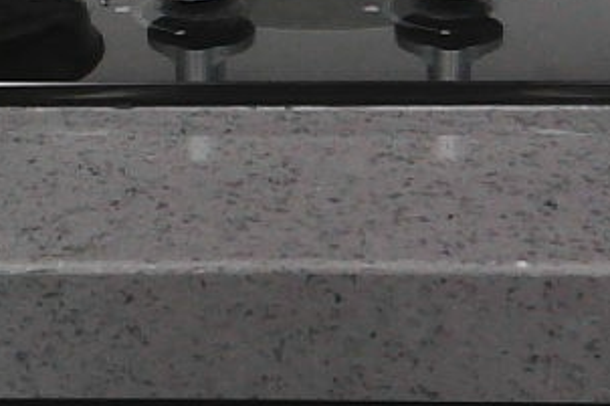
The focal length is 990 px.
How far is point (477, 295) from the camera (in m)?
0.234
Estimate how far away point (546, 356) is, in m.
0.241
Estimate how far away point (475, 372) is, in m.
0.244
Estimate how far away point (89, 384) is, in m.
0.246
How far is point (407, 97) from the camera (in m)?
0.313
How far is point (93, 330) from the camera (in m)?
0.240
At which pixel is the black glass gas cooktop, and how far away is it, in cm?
(198, 29), 36.0 cm
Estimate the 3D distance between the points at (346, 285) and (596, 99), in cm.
12.1
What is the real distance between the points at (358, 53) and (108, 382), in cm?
62.9
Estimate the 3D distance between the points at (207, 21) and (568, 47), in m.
0.548
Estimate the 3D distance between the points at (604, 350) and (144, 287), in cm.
11.2
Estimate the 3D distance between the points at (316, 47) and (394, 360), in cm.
62.6
